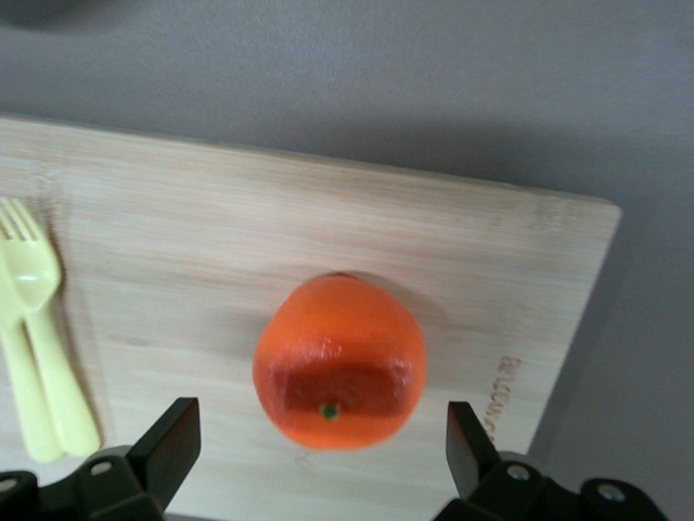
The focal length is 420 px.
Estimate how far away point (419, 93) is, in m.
0.18
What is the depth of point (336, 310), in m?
0.17
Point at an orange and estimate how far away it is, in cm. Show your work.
Pixel: (341, 357)
Opposite edges: (292, 440), (389, 294)
Apparent span = √((389 - 292)² + (440 - 294)²) = 175 px
Real span ≈ 7.3 cm
Depth = focal length × real span / apparent span = 420 × 7.3 / 175 = 17.5 cm
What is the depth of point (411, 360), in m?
0.17
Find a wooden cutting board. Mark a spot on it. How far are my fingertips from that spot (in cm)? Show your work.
Where the fingertips would meet: pixel (324, 424), depth ≈ 16.4 cm
Wooden cutting board: pixel (184, 239), depth ≈ 19.8 cm
Forward = object depth - fingertip depth = 19.8 - 16.4 = 3.4 cm
Right of the fingertips ≈ -6.8 cm
Down from the fingertips ≈ -7.4 cm
Straight-line distance = √(forward² + right² + down²) = √(3.4² + (-6.8)² + (-7.4)²) = 10.6 cm
